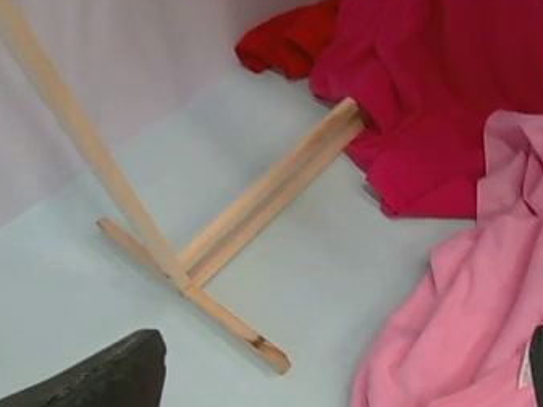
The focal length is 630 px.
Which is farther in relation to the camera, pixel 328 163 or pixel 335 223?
pixel 328 163

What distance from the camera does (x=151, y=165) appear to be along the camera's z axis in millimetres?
758

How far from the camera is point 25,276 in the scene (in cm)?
69.2

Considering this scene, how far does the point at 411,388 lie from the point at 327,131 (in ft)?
1.011

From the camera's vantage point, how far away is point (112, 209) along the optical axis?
0.727 m

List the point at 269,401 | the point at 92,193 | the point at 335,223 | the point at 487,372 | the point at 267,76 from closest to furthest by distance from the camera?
1. the point at 487,372
2. the point at 269,401
3. the point at 335,223
4. the point at 92,193
5. the point at 267,76

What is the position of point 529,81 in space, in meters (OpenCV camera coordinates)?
(0.246, -0.117, 0.591)

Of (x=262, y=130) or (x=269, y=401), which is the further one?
(x=262, y=130)

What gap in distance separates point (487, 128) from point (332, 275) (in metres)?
0.216

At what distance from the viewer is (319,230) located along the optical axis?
0.636 metres

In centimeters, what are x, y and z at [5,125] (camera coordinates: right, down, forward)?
(-27.1, -7.8, 69.9)

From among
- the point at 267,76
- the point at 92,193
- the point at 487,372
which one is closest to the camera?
the point at 487,372

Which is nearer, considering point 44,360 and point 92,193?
point 44,360

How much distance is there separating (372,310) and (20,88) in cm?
42.2

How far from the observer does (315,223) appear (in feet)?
2.105

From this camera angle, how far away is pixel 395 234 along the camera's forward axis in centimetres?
60.8

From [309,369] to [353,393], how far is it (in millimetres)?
55

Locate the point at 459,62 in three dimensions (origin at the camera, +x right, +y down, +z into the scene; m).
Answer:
(0.193, -0.144, 0.643)

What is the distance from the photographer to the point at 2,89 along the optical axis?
0.679m

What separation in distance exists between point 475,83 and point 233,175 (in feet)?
0.909

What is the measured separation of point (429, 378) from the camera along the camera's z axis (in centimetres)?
47.1

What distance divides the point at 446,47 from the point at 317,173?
186 millimetres

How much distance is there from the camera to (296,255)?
2.038ft
